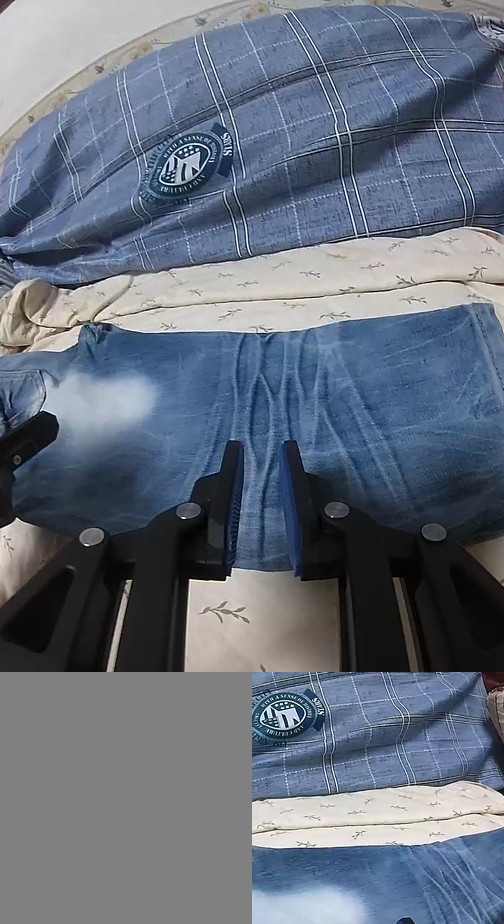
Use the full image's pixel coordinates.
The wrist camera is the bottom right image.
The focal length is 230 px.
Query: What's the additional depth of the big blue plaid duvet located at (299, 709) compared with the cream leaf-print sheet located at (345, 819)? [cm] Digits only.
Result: 7.0
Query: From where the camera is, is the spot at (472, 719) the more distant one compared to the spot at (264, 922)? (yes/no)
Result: Yes
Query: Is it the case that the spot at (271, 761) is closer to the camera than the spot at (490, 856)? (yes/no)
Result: No
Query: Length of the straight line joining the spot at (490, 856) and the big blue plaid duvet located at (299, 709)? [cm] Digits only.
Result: 40.0
